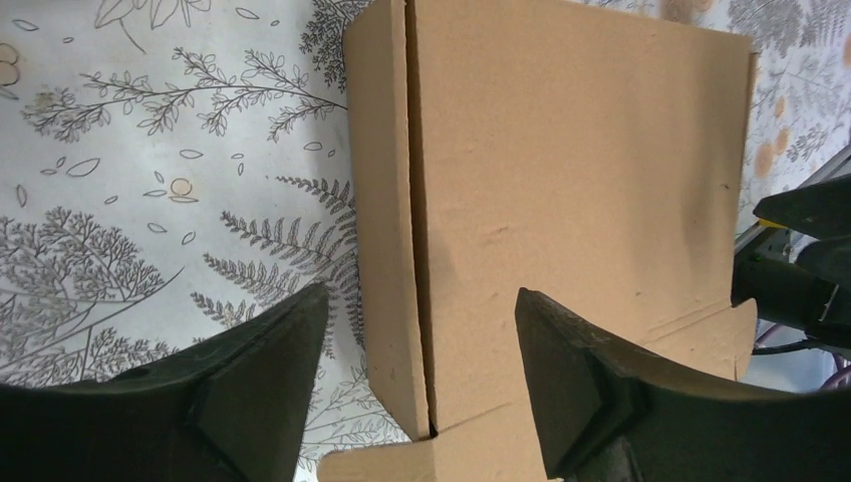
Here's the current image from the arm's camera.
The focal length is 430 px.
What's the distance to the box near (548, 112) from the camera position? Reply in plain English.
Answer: Somewhere near 18.9 cm.
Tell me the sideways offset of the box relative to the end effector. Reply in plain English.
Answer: Around 5.5 cm to the right.
